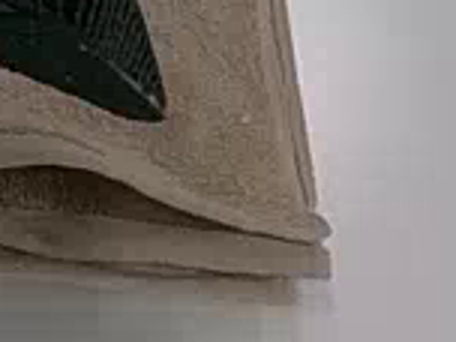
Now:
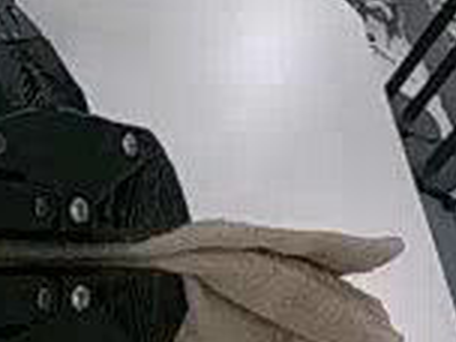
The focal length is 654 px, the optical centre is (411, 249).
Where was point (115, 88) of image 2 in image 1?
out of view
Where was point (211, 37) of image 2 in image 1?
out of view
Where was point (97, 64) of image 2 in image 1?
out of view
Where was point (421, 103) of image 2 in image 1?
out of view
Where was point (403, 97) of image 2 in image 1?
out of view
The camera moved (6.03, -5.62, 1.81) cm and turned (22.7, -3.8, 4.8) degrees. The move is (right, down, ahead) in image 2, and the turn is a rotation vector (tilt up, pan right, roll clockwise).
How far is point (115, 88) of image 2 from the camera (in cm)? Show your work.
Match in image 1: out of view, so can't triangulate
Depth ≈ 48.9 cm
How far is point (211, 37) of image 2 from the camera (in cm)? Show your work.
Match in image 1: out of view, so can't triangulate
Depth ≈ 61.6 cm
